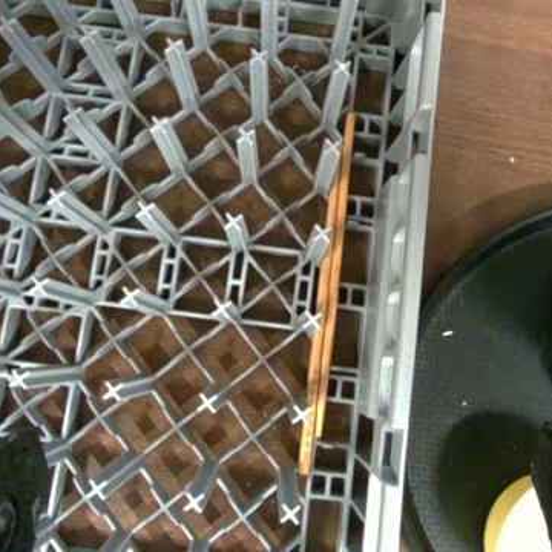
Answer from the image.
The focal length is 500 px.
fingertips to the wooden chopstick near 325,292, forward component along the gripper's pointing direction only? In cm, please.
24.6 cm.
how much to nudge the hand left or right for the wooden chopstick near 325,292
In cm, please.
2.3 cm to the right.
